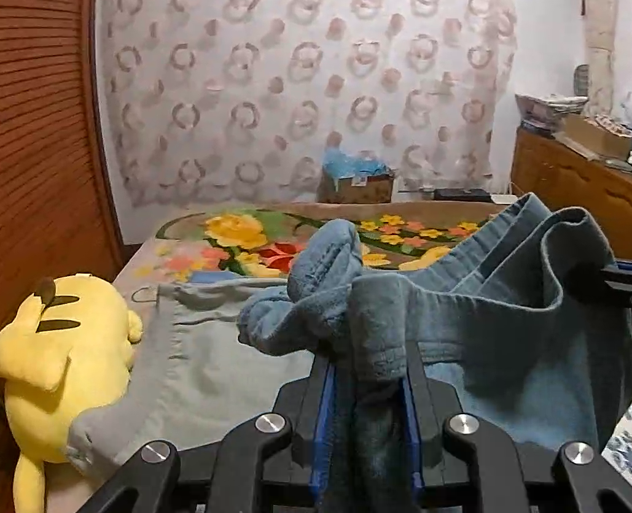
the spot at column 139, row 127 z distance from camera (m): 1.91
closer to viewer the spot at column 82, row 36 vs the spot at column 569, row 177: spot at column 82, row 36
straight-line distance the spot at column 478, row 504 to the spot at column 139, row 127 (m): 2.27
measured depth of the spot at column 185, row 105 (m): 1.88
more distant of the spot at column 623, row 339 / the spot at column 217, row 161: spot at column 217, row 161
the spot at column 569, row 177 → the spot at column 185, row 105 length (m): 2.08
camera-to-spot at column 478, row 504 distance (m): 0.05
